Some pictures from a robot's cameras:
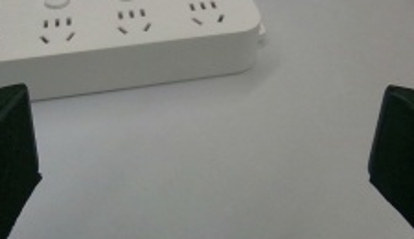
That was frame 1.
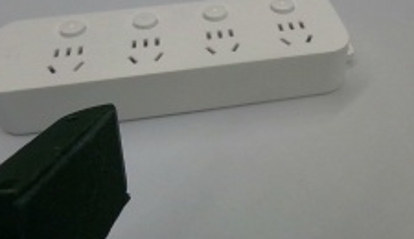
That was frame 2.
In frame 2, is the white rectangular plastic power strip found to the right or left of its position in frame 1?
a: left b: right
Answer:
b
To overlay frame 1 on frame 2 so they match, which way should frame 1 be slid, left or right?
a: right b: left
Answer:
a
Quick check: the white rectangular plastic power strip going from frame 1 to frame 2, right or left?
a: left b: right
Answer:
b
